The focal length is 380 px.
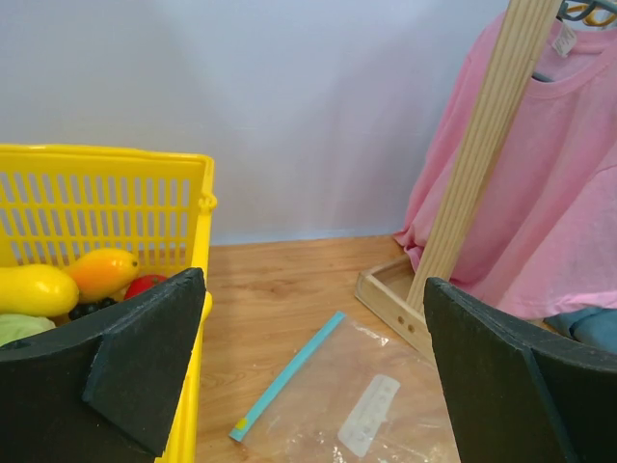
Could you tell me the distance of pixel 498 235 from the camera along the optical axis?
483 millimetres

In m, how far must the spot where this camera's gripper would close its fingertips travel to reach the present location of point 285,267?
0.583

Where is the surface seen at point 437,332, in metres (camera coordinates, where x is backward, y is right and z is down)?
(-0.133, 0.043, 0.034)

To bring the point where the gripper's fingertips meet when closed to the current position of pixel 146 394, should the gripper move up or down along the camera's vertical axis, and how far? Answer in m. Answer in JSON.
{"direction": "down", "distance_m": 0.025}

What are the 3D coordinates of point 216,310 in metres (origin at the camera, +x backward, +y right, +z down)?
(-0.605, -0.158, 0.121)

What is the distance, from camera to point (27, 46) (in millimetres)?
522

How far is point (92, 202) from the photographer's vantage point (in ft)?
1.690

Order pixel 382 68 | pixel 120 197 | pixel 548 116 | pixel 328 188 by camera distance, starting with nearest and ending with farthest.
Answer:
pixel 548 116 → pixel 120 197 → pixel 382 68 → pixel 328 188

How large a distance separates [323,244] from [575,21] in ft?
1.791

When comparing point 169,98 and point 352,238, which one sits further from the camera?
point 352,238

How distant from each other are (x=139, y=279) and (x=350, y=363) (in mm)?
325

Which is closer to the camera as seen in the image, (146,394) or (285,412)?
(146,394)

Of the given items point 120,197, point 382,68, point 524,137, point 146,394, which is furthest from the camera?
point 382,68

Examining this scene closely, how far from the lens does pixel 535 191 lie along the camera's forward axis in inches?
18.14

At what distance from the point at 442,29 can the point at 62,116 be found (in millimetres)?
672

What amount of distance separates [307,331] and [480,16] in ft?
2.178

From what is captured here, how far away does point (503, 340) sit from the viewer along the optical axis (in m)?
0.086

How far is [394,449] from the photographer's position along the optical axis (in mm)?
448

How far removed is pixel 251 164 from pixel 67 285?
36.9 cm

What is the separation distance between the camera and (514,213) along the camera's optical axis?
467 mm

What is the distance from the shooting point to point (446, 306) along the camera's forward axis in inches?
4.88

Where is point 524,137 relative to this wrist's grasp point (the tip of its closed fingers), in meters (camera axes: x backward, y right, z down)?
(-0.268, 0.236, -0.127)

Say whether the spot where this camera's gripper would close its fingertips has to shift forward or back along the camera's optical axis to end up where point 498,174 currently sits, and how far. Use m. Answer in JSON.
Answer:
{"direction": "forward", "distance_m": 0.298}

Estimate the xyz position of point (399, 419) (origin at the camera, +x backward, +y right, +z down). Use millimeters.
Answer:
(-483, 110, 238)

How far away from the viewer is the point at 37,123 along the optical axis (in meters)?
0.573

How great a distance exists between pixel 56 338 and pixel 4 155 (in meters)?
0.515
